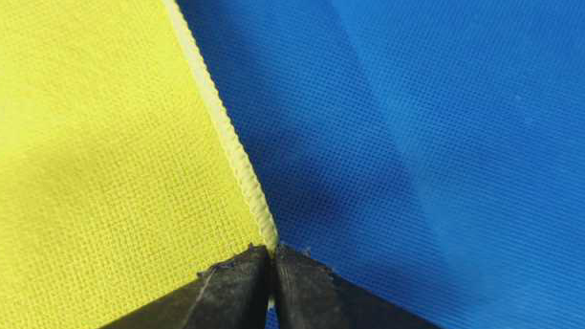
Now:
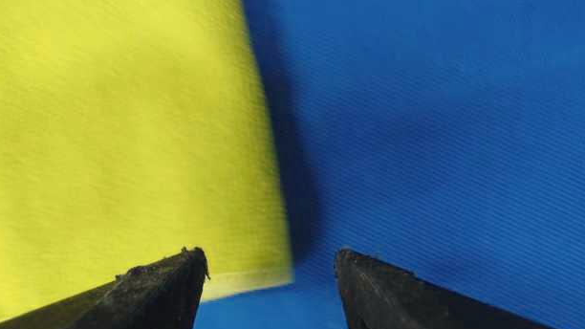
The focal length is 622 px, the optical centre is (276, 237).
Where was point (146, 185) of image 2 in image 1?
out of view
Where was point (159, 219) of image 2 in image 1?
out of view
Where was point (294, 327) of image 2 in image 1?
out of view
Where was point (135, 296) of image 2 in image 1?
on the gripper
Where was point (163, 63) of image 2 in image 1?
out of view
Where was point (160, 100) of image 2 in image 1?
out of view
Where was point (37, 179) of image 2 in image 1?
out of view
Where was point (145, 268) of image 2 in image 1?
on the gripper
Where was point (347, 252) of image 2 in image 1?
on the gripper
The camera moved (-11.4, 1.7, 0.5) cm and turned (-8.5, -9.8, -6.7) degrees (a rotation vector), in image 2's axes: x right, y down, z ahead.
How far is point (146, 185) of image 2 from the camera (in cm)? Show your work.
In image 1: out of view, so can't triangulate
Depth ≈ 20.2 cm
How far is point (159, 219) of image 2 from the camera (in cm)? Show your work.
In image 1: out of view, so can't triangulate
Depth ≈ 19.9 cm
